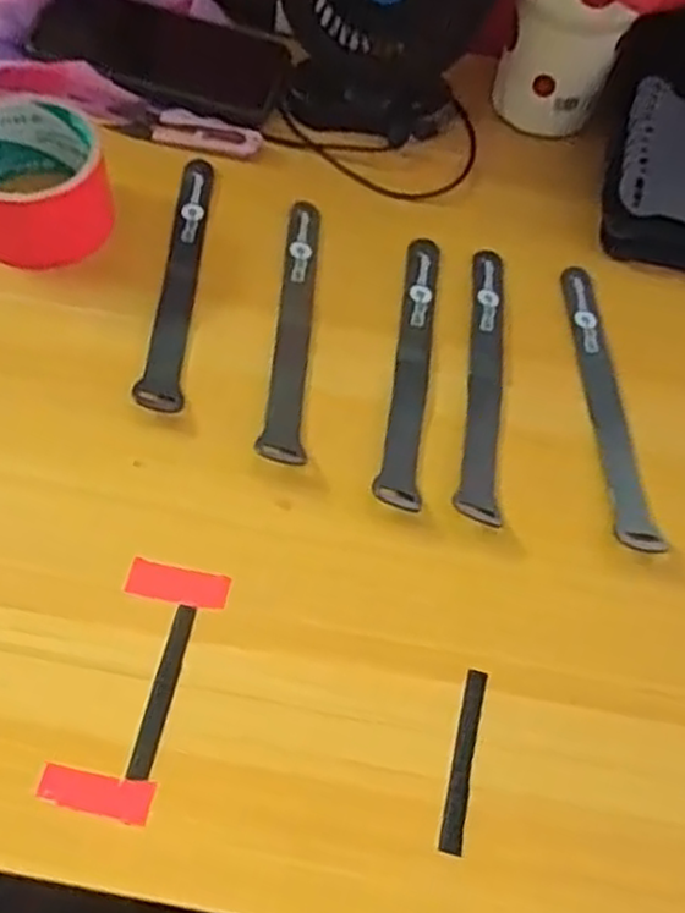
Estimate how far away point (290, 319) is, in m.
0.489
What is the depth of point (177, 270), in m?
0.501
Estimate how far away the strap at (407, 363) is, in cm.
48.5
